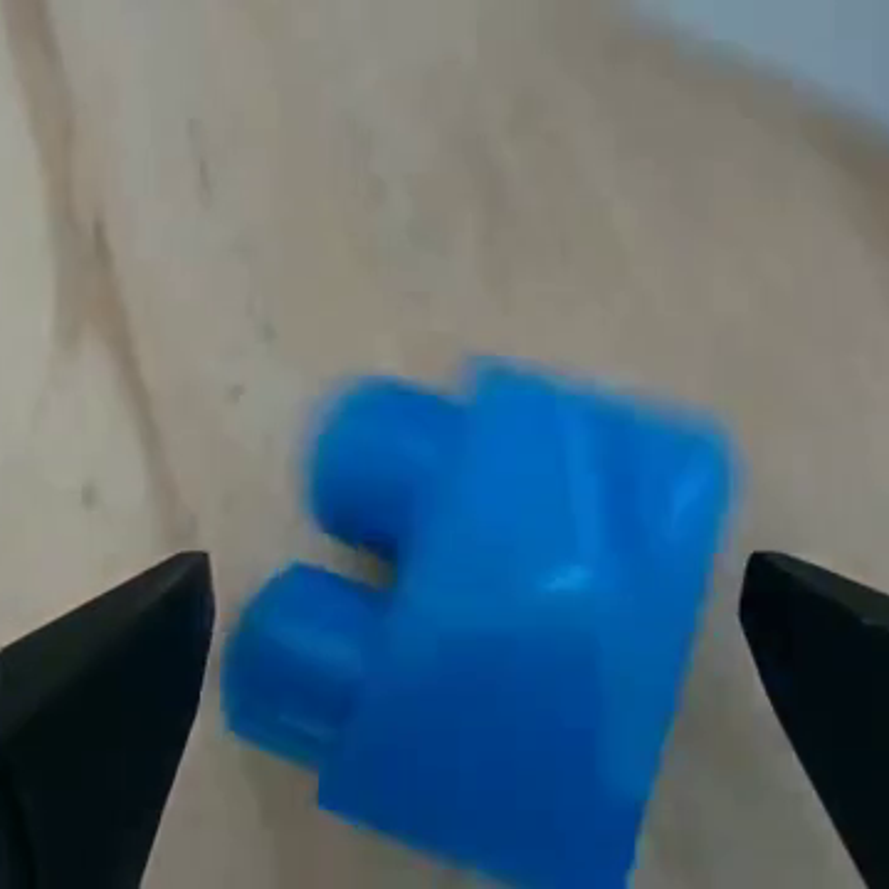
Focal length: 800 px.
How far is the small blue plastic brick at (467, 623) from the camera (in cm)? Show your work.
Real size ≈ 6.4 cm
Edge pixels: (406, 840), (538, 372)
Apparent size = √((538 − 406)² + (840 − 372)²) = 486 px
Distance = focal length × real size ÷ apparent size = 800 × 6.4 ÷ 486 = 10.5 cm
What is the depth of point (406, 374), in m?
0.153
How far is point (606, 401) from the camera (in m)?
0.112
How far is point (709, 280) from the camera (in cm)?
15.6
